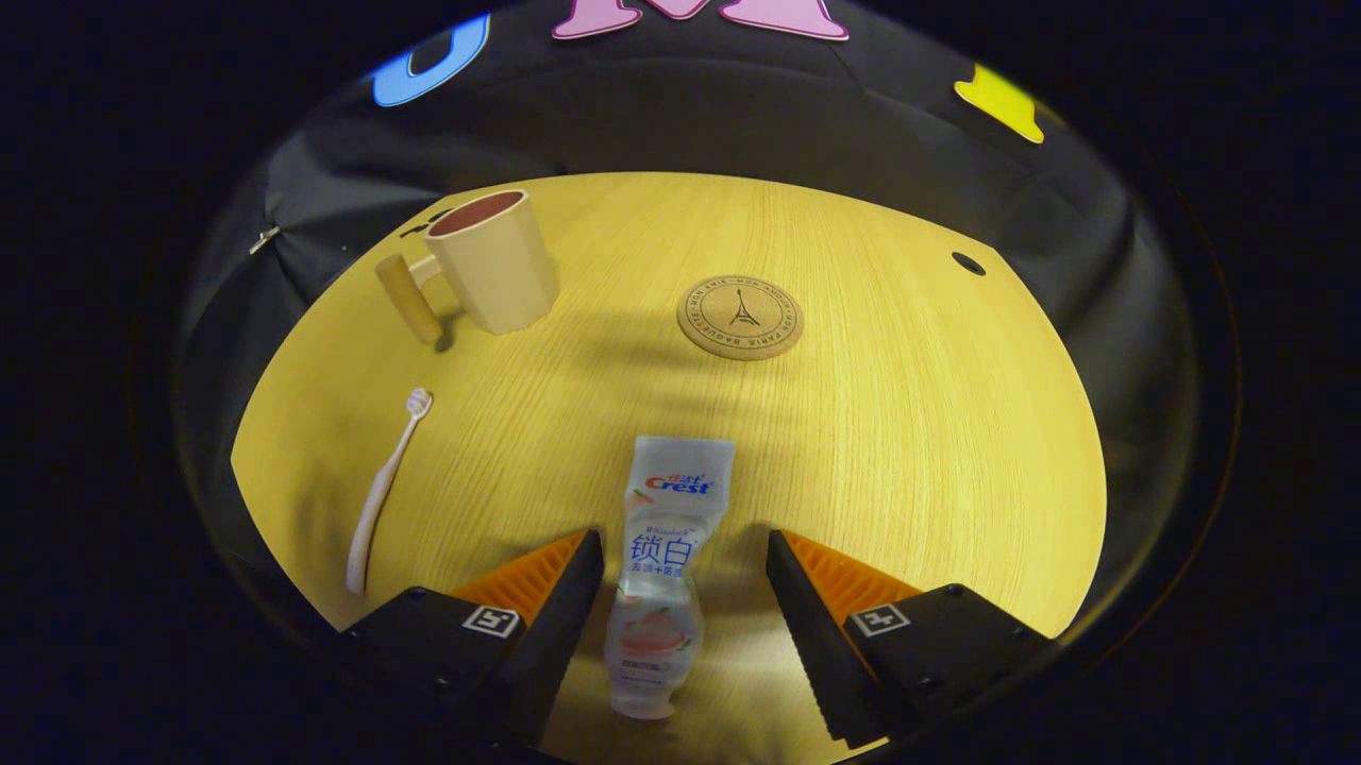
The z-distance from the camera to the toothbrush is 0.195 m.
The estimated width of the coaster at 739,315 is 0.095 m.
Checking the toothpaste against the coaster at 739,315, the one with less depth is the toothpaste.
